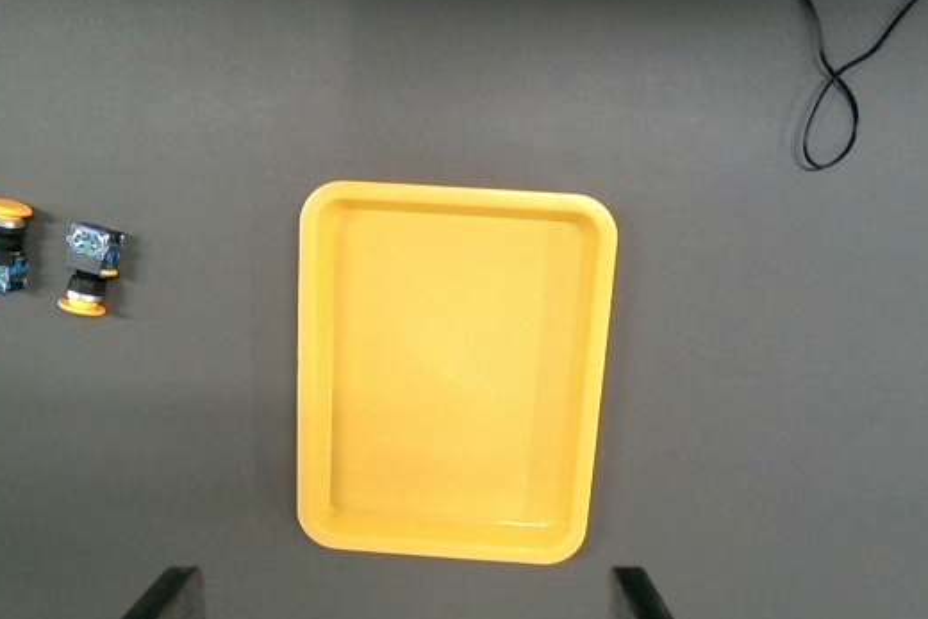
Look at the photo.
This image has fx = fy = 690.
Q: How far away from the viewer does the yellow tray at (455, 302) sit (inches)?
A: 24.3 inches
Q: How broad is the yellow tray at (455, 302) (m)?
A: 0.264 meters
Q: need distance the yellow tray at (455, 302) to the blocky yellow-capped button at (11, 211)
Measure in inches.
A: 15.7 inches
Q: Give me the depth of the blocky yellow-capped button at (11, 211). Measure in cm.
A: 60.0 centimeters
